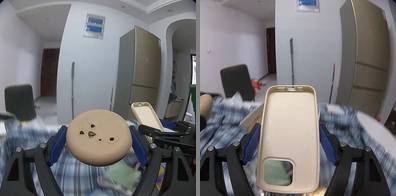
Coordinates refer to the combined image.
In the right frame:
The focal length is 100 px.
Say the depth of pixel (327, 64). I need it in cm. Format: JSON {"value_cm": 126}
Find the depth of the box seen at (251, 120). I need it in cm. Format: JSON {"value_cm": 33}
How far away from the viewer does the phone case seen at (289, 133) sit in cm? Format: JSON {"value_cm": 11}
